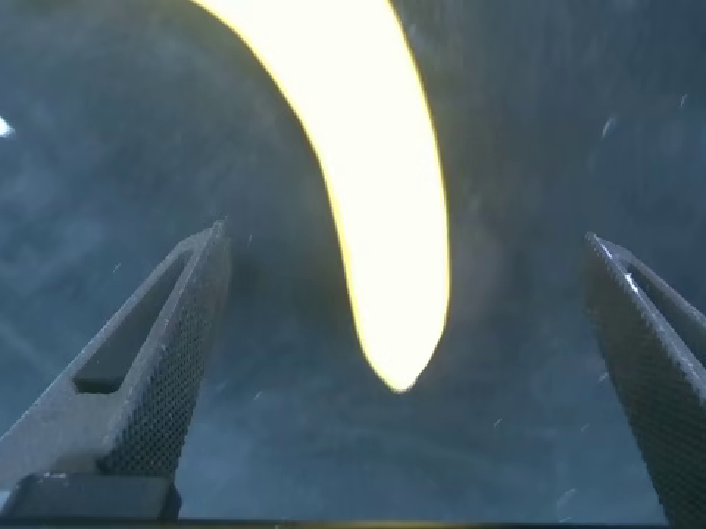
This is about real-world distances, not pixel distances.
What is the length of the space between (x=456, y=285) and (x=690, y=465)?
0.351 ft

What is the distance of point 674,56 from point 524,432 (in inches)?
6.39

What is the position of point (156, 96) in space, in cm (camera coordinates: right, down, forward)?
(-6.1, -5.2, 15.0)

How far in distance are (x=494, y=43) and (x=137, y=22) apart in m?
0.106

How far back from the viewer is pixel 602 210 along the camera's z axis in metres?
0.168

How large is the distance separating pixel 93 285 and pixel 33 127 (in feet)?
0.192

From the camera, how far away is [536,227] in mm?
171

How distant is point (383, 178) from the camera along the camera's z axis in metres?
0.134

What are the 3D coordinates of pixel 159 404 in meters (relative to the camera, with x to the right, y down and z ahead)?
(-0.035, 0.026, 0.088)

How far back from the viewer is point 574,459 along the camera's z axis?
0.227 m

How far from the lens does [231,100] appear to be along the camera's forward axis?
0.151 m

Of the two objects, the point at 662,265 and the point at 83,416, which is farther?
the point at 662,265

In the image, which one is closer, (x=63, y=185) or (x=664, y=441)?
(x=664, y=441)

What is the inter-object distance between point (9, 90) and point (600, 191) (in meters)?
0.196

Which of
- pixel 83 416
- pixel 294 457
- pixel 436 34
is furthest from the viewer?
pixel 294 457

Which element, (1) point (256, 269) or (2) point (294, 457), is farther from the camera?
(2) point (294, 457)

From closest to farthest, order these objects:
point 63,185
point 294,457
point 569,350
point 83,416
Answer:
point 83,416
point 63,185
point 569,350
point 294,457

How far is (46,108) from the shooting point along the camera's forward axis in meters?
0.151

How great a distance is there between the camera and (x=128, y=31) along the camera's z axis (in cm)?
14.2

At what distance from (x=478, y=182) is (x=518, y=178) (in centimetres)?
1.4

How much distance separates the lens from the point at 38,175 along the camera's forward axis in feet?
0.529

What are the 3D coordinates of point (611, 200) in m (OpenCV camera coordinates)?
(0.092, -0.023, 0.166)

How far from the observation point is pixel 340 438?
0.218m
